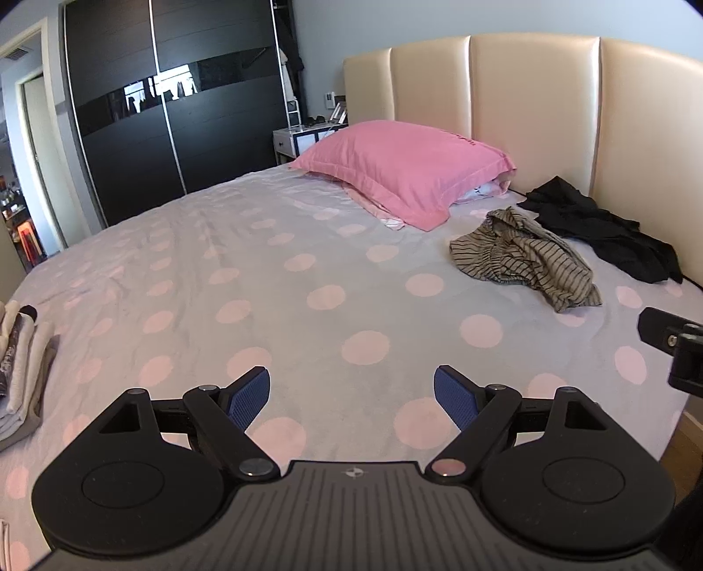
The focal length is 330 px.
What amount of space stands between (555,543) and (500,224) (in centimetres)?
57.2

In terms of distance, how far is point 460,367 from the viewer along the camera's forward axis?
1.334 feet

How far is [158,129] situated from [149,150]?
0.139 meters

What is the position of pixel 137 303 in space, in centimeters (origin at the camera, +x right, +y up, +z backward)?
(-47.7, 1.1, -61.8)

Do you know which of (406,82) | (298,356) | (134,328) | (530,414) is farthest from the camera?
(406,82)

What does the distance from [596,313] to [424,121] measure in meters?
0.923

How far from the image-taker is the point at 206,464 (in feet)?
0.201

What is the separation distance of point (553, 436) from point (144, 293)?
787 mm

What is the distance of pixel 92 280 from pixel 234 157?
55.35 inches

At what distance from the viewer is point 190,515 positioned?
46 mm

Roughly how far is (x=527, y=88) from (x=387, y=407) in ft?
2.778

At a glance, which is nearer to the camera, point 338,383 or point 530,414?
point 530,414

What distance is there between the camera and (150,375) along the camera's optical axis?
44.5cm

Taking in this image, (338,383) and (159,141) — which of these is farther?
(159,141)

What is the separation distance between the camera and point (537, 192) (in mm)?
749

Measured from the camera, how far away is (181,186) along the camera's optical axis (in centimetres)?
177.4

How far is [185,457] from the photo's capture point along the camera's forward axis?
0.062 m

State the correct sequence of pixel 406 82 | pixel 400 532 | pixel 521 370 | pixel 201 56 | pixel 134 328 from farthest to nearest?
pixel 201 56
pixel 406 82
pixel 134 328
pixel 521 370
pixel 400 532

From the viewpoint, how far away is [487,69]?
0.706 meters

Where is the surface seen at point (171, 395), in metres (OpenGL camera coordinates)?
(-0.262, -0.125, -0.412)

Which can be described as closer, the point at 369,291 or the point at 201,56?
the point at 369,291

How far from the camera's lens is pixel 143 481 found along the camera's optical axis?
0.169 feet

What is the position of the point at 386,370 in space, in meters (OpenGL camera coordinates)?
(0.041, -0.079, -0.419)
